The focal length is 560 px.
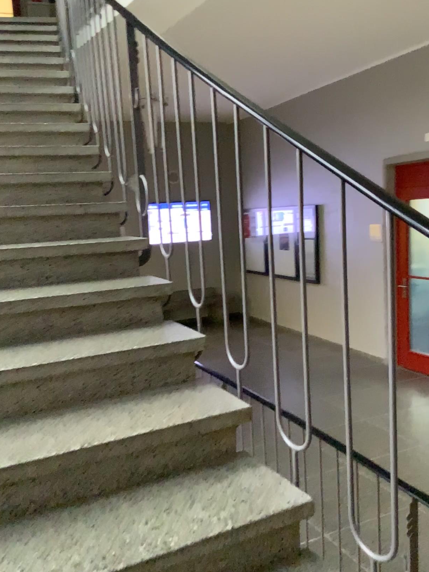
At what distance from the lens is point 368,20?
4.61 metres

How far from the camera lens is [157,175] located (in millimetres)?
2240

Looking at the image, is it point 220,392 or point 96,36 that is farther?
point 96,36

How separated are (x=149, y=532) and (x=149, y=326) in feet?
2.94

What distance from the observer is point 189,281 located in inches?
81.0

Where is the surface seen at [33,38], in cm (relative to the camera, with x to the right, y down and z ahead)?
(-157, -214, 486)

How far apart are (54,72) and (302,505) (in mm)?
3770

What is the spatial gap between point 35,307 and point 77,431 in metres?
0.61

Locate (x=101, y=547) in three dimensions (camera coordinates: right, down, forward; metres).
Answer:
(-0.25, 0.59, 1.25)

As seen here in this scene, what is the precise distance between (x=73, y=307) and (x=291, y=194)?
100 centimetres

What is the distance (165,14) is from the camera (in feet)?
14.4

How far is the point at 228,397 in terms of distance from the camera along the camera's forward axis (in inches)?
68.3

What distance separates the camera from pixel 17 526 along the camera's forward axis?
53.3 inches

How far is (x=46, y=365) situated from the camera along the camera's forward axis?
66.8 inches

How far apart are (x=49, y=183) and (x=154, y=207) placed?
2.76 ft

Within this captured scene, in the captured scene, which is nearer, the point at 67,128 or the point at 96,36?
the point at 96,36

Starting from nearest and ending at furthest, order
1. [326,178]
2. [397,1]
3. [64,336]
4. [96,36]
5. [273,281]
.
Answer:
[326,178] < [273,281] < [64,336] < [96,36] < [397,1]

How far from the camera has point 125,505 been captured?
4.66 feet

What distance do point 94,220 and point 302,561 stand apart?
1684 millimetres

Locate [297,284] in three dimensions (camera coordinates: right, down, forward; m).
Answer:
(0.21, 0.00, 1.40)

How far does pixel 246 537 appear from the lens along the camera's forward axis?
4.46 ft

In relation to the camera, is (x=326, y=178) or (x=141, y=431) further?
(x=141, y=431)

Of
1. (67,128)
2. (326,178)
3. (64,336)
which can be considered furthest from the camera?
(67,128)
